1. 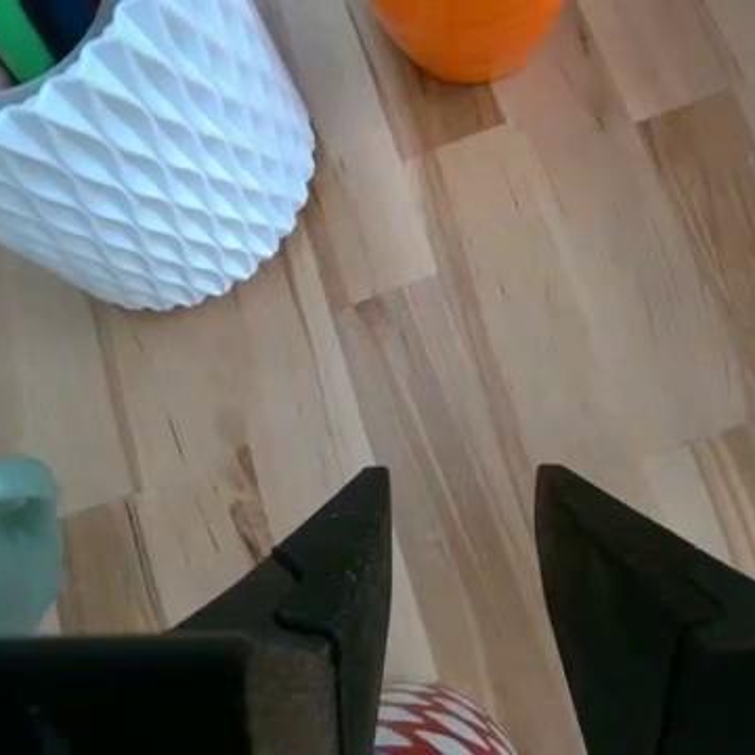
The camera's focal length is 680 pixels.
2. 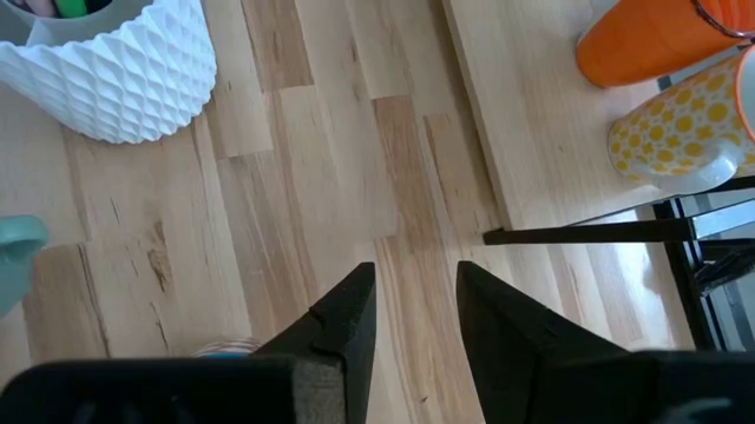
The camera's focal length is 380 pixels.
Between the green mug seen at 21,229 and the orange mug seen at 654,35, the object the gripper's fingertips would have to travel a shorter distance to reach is the green mug.
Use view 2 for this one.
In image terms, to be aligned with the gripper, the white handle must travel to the left.
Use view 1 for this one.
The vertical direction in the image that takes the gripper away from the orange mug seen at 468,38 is down.
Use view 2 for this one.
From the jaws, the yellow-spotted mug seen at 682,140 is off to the right as seen in the photo.
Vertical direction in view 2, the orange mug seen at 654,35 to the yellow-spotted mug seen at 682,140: down.
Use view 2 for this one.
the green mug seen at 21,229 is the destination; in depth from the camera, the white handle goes closer
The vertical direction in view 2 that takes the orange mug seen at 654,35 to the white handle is down.
